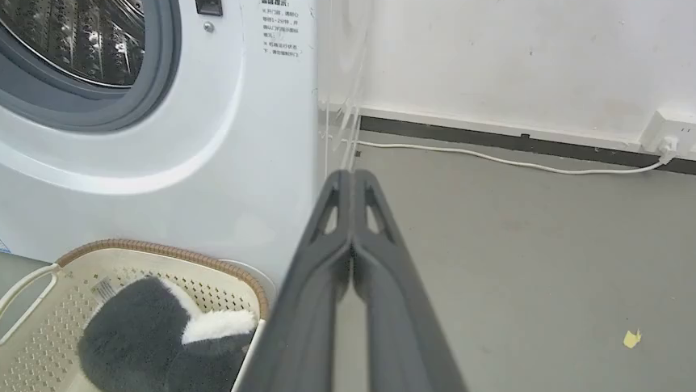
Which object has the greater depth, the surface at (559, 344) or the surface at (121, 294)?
surface at (559, 344)
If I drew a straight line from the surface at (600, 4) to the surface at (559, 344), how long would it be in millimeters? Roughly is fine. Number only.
608
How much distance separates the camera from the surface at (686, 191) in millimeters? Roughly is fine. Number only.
888
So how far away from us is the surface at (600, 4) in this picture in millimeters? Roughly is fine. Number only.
704
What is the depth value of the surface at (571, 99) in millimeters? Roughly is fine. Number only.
836
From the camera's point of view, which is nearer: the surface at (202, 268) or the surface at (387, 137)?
surface at (202, 268)
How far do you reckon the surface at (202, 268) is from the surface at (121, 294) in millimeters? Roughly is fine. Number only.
101
